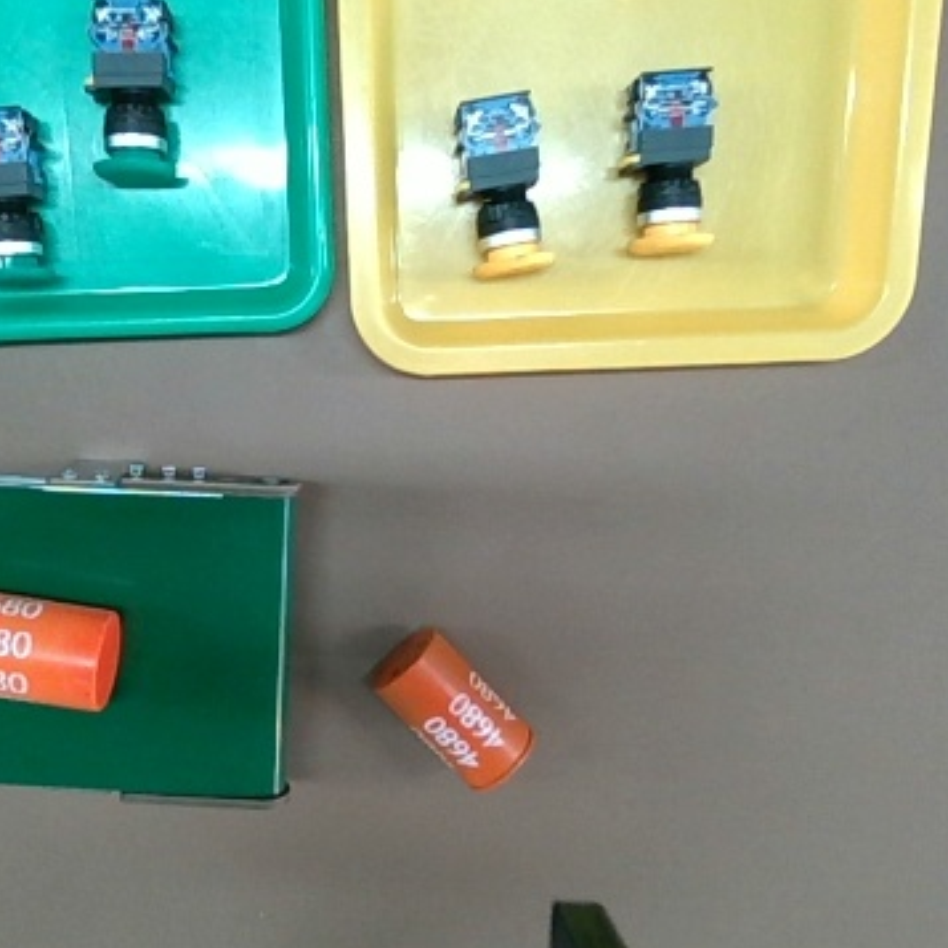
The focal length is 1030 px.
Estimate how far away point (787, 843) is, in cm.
57.5
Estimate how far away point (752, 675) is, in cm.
55.2
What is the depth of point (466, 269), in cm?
50.4
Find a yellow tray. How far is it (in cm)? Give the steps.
Location: (811, 6)
Endpoints: (346, 143), (928, 143)
Apparent size = 928 - 346 = 582 px
True size ≈ 26.5 cm
Depth = focal length × true size / apparent size = 1030 × 26.5 / 582 = 46.9 cm
